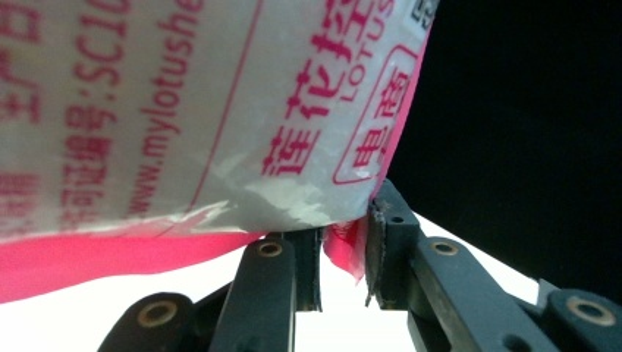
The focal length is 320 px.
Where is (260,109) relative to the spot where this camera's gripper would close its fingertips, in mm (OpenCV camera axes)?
(-18, -18, -62)

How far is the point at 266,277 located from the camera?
62 mm

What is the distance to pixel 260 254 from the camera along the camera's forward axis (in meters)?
0.069

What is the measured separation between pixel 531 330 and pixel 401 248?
3.1 centimetres

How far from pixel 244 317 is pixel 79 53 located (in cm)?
4.4

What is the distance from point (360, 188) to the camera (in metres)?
0.076

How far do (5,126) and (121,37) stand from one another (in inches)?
0.77

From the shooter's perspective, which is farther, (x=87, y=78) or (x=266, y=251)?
(x=266, y=251)

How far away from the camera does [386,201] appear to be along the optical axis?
85 millimetres

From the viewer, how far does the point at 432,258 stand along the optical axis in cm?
6.7

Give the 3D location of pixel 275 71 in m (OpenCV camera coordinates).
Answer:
(-0.006, -0.016, 0.049)

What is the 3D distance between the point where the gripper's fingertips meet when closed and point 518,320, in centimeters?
6.9

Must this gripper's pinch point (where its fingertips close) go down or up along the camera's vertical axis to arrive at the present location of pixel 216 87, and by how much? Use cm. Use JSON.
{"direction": "up", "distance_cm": 2.0}

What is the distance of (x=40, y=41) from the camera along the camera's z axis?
0.037 meters

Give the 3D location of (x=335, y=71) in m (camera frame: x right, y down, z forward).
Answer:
(0.004, -0.018, 0.053)

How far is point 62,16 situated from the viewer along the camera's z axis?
0.038 m

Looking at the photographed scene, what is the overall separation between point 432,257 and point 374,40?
0.045 meters

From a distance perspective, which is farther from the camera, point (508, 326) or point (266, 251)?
point (266, 251)

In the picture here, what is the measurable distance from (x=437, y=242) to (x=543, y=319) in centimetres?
2.3

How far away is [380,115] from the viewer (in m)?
0.066

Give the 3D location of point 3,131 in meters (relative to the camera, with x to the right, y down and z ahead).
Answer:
(-0.040, -0.006, 0.041)

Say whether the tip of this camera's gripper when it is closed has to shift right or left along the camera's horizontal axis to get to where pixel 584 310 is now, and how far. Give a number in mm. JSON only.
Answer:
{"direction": "right", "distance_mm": 39}

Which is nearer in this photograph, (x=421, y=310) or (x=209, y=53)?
(x=209, y=53)

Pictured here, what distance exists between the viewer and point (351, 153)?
67 mm
